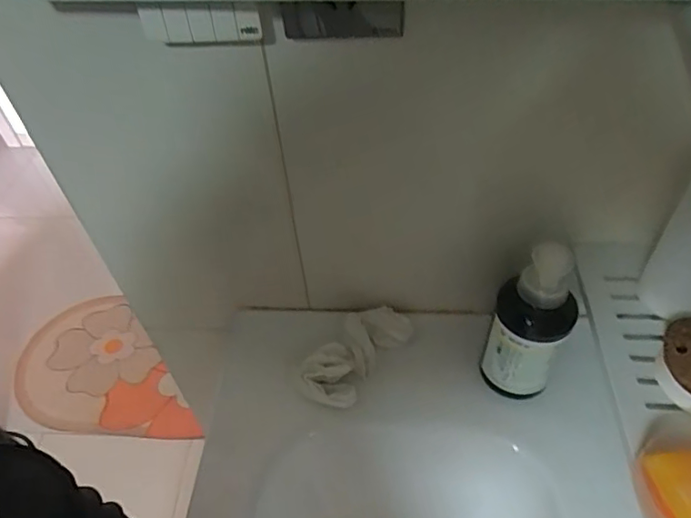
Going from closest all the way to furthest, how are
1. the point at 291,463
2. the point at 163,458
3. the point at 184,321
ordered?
the point at 291,463
the point at 184,321
the point at 163,458

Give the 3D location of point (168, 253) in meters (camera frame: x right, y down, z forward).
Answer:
(-0.211, -0.007, 0.658)

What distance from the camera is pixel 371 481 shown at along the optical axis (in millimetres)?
579

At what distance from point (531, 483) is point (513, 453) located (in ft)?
0.116

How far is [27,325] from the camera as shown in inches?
74.19

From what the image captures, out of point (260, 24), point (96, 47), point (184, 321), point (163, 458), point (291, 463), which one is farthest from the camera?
point (163, 458)

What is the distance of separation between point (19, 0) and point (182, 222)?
29.8 cm

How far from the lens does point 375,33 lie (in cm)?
38.2

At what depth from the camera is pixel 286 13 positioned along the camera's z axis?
14.12 inches

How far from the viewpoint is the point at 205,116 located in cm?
50.8

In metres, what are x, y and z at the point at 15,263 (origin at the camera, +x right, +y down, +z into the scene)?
(-1.109, 0.014, 1.857)

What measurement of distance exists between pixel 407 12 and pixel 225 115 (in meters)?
0.211

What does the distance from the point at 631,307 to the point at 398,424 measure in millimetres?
248

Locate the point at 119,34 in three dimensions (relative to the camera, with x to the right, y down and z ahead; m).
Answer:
(-0.164, -0.162, 0.400)

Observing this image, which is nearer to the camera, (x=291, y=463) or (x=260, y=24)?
(x=260, y=24)

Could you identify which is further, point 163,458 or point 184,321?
point 163,458

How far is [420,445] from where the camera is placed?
1.864 ft

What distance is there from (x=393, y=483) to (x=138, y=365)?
1.034m

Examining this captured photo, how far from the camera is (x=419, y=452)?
570 mm

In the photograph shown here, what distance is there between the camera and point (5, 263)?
6.104 ft

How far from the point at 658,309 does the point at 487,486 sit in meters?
0.244

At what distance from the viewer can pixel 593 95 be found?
0.449 metres

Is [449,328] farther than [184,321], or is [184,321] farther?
[184,321]
